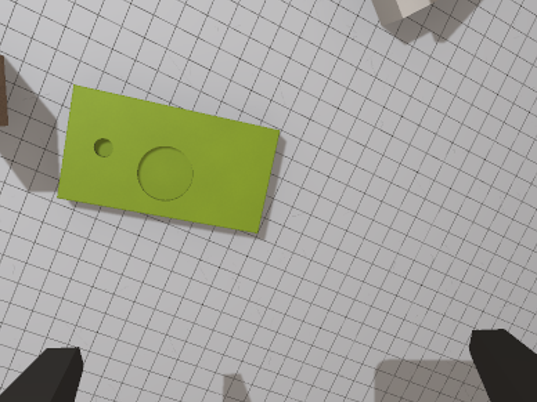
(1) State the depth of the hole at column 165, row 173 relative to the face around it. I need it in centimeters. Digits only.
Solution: 0.3
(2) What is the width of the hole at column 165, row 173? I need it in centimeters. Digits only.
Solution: 2.8
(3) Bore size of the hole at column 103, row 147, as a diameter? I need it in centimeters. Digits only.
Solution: 0.9
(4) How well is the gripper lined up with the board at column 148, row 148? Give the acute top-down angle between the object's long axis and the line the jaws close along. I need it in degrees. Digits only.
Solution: 14
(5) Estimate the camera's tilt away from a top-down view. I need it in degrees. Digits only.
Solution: 14
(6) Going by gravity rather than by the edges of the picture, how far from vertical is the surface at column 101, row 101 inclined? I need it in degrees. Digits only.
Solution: 90
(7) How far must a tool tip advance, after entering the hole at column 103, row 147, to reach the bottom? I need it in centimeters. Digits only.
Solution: 0.6
